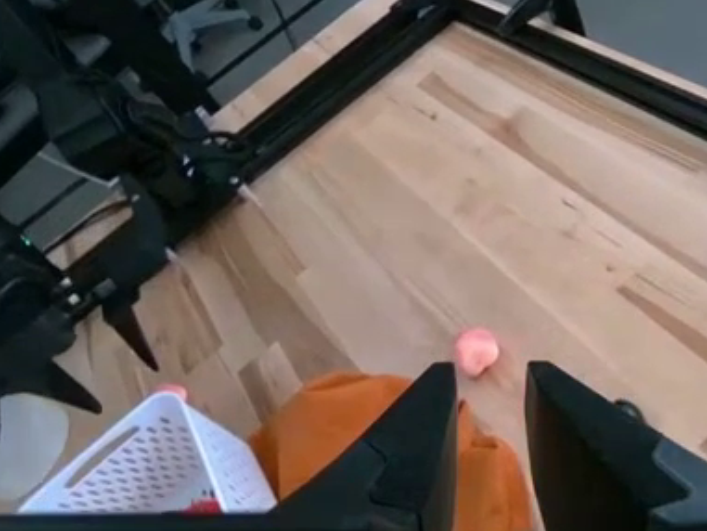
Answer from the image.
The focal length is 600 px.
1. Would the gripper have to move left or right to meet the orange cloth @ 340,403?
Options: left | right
left
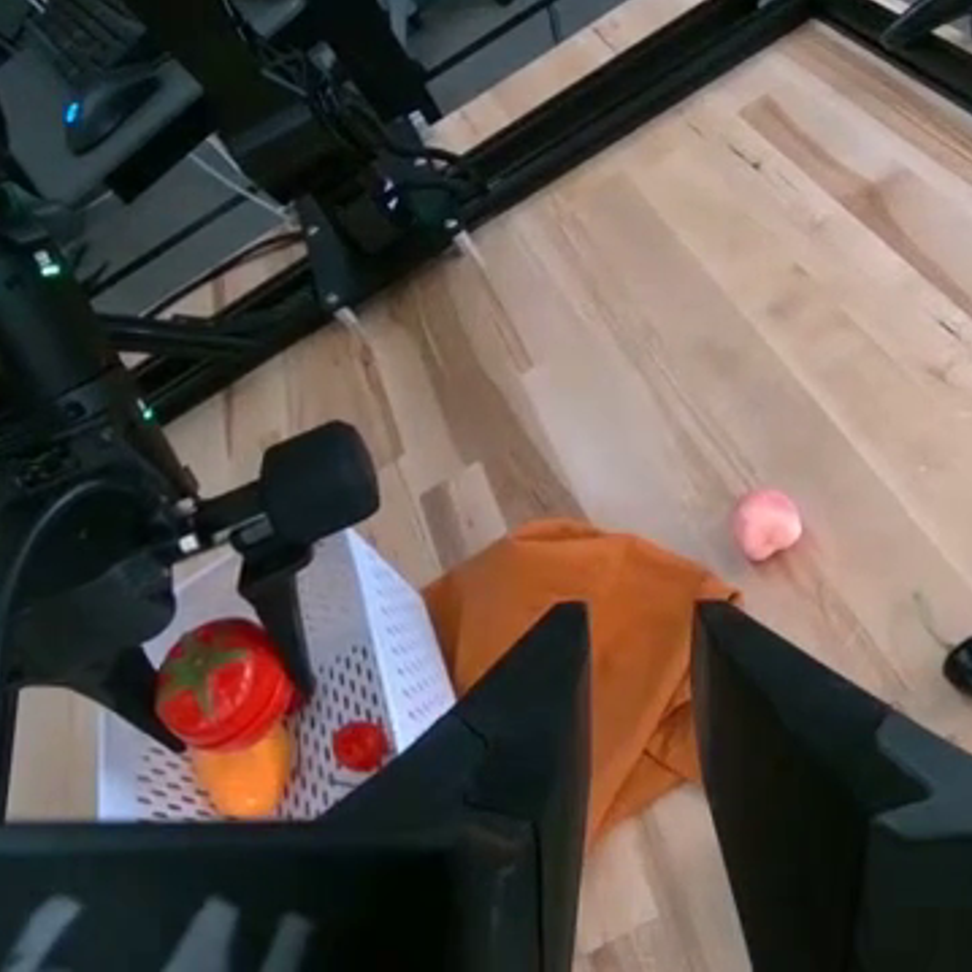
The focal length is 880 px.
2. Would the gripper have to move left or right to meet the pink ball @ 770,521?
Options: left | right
right
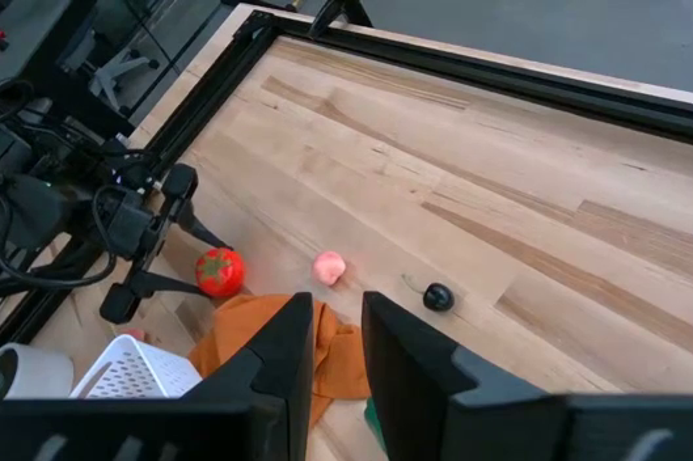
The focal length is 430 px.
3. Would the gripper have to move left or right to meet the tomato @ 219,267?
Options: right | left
left
